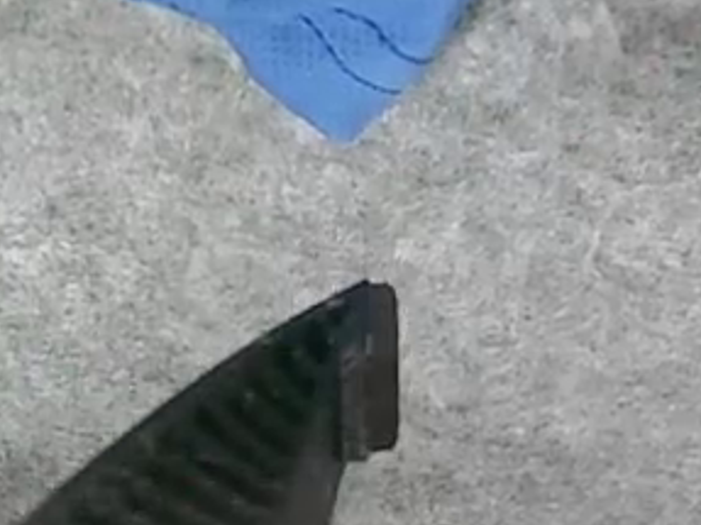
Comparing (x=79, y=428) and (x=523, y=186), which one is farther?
(x=79, y=428)

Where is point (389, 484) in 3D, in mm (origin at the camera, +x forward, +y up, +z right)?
(216, -42, 8)

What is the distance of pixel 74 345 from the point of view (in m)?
0.207

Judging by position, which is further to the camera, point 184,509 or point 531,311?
point 531,311

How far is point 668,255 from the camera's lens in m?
0.184

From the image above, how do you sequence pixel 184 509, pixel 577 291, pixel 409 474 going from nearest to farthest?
1. pixel 184 509
2. pixel 577 291
3. pixel 409 474

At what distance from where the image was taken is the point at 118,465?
0.099 m

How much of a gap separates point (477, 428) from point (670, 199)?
0.058 m

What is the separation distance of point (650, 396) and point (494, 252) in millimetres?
42

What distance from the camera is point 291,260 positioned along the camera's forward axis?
193 millimetres

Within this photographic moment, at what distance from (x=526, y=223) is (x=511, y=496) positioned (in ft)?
0.195

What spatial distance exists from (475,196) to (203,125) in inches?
1.80

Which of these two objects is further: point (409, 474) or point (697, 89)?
point (409, 474)

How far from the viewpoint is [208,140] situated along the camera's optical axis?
18.2 centimetres

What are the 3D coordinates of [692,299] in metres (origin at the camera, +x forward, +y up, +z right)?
(0.188, -0.007, 0.059)

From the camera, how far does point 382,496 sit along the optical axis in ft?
0.715

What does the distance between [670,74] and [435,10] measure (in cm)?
4.9

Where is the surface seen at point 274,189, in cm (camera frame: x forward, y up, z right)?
(18.6, 1.2, -1.3)

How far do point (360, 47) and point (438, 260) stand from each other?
0.055m

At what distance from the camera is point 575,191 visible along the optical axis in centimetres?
18.0

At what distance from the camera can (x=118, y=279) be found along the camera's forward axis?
199 mm

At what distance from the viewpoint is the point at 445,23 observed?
0.466 ft

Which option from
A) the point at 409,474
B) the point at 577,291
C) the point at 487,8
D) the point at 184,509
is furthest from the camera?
the point at 409,474
